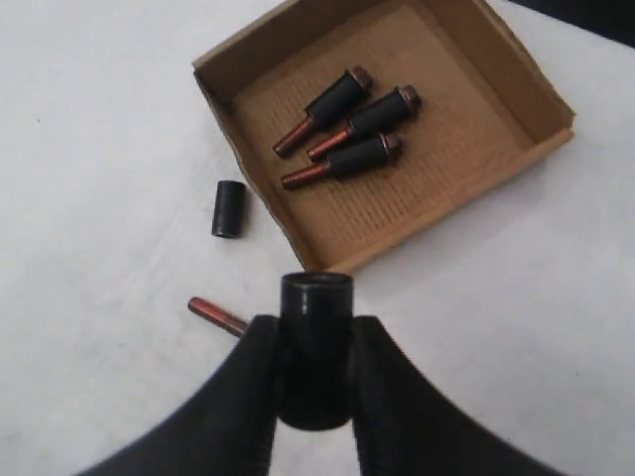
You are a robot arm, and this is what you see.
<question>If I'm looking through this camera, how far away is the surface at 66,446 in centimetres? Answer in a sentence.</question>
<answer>The surface at 66,446 lies at roughly 29.4cm from the camera.</answer>
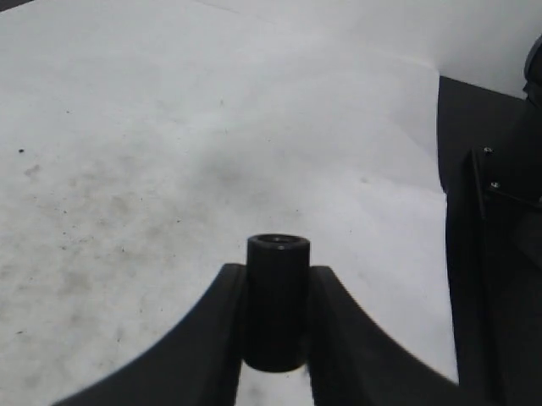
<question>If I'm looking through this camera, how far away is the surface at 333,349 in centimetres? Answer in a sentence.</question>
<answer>The surface at 333,349 lies at roughly 8.0cm from the camera.</answer>
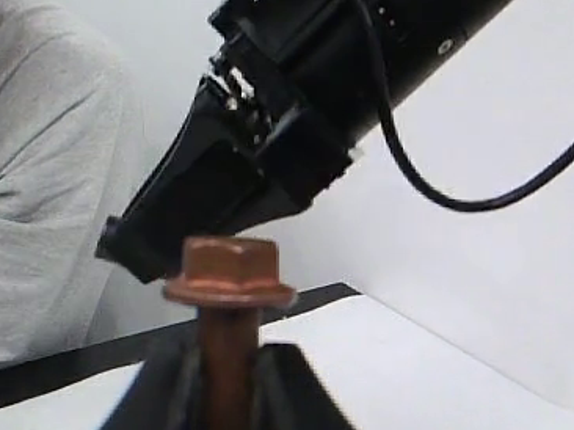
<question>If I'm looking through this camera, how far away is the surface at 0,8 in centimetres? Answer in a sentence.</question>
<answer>The surface at 0,8 lies at roughly 56.7cm from the camera.</answer>
